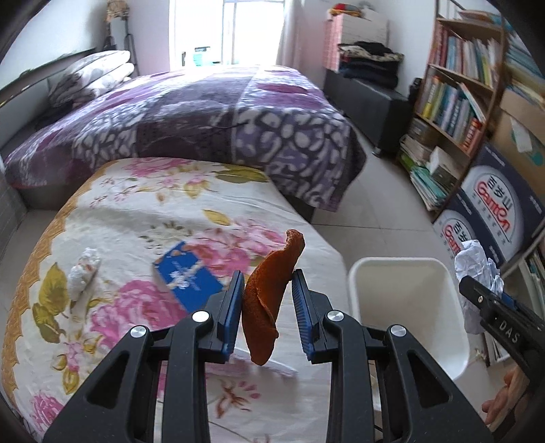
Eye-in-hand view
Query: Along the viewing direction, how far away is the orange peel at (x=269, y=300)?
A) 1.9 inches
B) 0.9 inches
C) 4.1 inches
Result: C
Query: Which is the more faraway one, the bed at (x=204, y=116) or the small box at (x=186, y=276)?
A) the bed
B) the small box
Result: A
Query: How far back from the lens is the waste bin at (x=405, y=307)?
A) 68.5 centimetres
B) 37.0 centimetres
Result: B
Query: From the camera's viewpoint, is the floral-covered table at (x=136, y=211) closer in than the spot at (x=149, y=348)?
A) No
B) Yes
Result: A
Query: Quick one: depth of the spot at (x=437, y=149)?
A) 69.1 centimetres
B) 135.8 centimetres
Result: A
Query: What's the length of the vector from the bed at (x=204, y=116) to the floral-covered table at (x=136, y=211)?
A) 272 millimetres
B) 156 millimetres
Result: A
